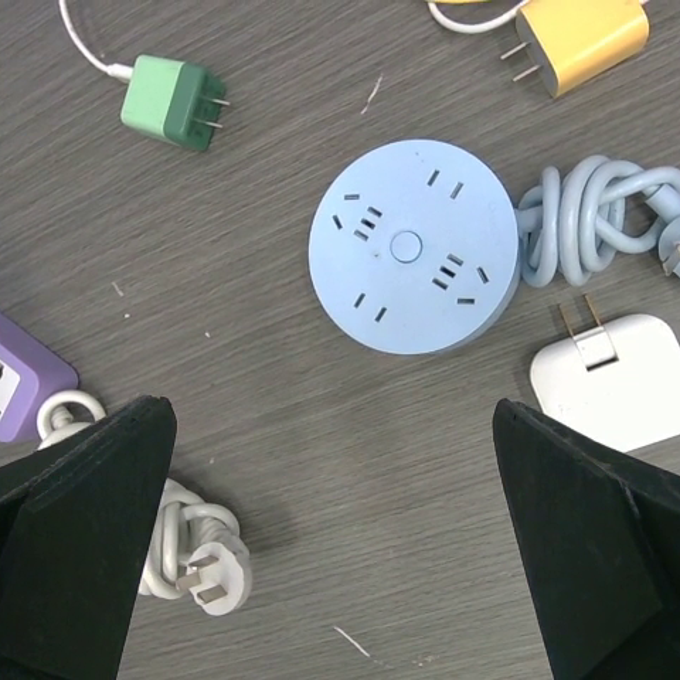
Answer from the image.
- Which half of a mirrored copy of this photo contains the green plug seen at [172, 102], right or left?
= right
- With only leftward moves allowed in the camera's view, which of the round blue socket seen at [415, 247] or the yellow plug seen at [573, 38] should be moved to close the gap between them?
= the yellow plug
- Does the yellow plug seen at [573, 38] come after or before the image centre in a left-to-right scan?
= after
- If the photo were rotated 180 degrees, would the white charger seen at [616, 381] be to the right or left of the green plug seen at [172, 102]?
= left
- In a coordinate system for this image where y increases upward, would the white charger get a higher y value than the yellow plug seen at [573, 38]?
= no
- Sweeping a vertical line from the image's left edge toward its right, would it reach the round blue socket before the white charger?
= yes
